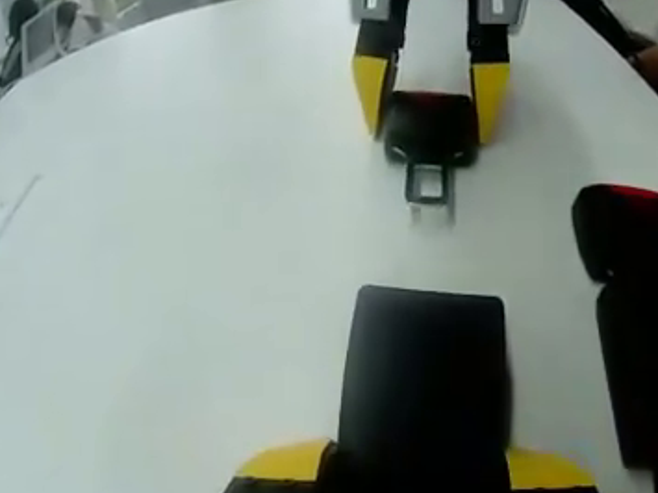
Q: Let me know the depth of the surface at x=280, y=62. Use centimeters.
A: Roughly 32.3 cm
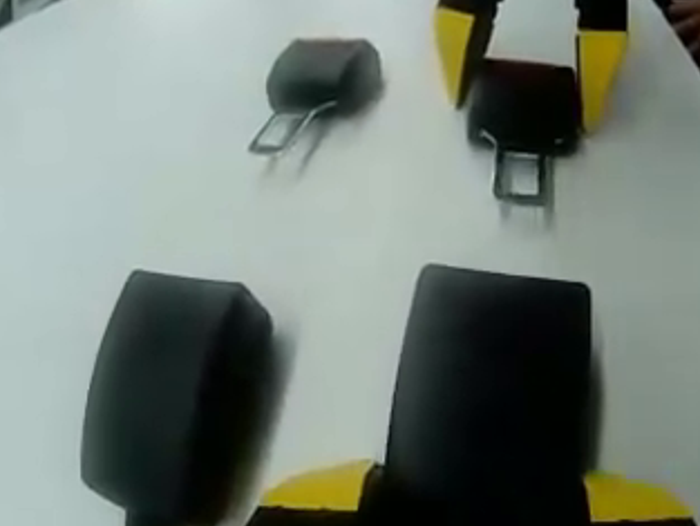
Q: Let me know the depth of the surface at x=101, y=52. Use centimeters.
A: Roughly 37.3 cm
